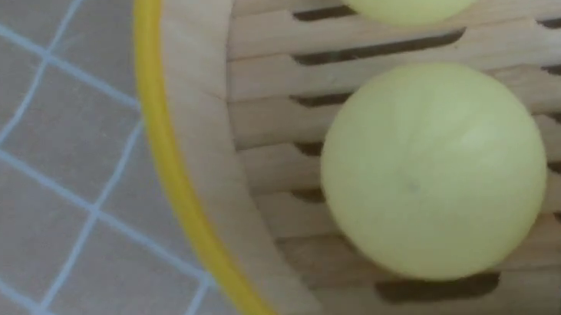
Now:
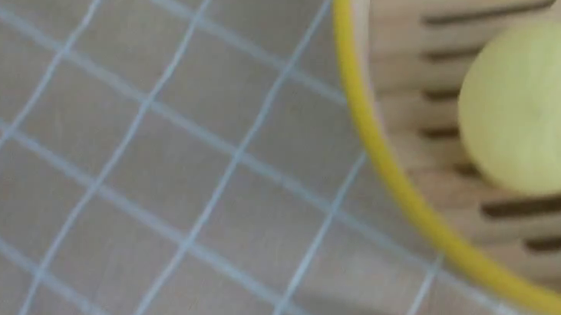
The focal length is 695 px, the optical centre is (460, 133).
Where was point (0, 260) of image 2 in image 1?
out of view
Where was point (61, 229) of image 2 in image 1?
out of view
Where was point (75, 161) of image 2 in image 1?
out of view
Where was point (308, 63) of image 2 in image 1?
hidden
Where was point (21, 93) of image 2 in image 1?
out of view
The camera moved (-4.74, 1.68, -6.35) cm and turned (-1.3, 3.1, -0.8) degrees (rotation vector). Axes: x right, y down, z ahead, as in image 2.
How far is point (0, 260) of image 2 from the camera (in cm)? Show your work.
Match in image 1: out of view, so can't triangulate
Depth ≈ 31.4 cm
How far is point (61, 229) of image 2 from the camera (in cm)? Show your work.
Match in image 1: out of view, so can't triangulate
Depth ≈ 31.2 cm
